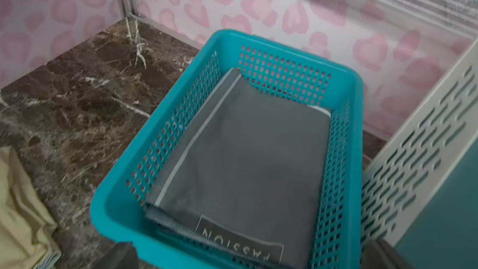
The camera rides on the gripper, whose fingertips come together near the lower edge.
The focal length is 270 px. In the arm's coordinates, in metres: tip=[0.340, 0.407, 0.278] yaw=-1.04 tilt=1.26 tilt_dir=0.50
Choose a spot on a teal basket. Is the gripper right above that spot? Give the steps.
Teal basket: pixel (288, 73)
Where the gripper would land: below the image
Offset right in the image: about 0.093 m
Offset up in the image: about 0.351 m
Image right, in the arm's axes = (cos(yaw), sin(yaw)) = (cos(-1.04), sin(-1.04)) = (0.506, -0.862)
Image up, in the arm's axes = (-sin(yaw), cos(yaw)) = (0.862, 0.506)
Move = offset right * image right + offset up * image up = 0.093 * (0.506, -0.862) + 0.351 * (0.862, 0.506) = (0.350, 0.097) m
New position = tip + move = (0.340, 0.407) + (0.350, 0.097) = (0.690, 0.504) m
Distance to move = sqrt(0.350^2 + 0.097^2) = 0.363 m
Lined up (within 0.02 m)? 0.363 >= 0.02, so no
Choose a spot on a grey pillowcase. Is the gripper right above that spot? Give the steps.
Grey pillowcase: pixel (233, 194)
Where the gripper would land: below the image
Offset right in the image: about 0.005 m
Offset up in the image: about 0.144 m
Image right, in the arm's axes = (cos(yaw), sin(yaw)) = (cos(-1.04), sin(-1.04)) = (0.506, -0.862)
Image up, in the arm's axes = (-sin(yaw), cos(yaw)) = (0.862, 0.506)
Move = offset right * image right + offset up * image up = 0.005 * (0.506, -0.862) + 0.144 * (0.862, 0.506) = (0.127, 0.069) m
New position = tip + move = (0.340, 0.407) + (0.127, 0.069) = (0.467, 0.476) m
Distance to move = sqrt(0.127^2 + 0.069^2) = 0.145 m
Lined up (within 0.02 m)? 0.145 >= 0.02, so no
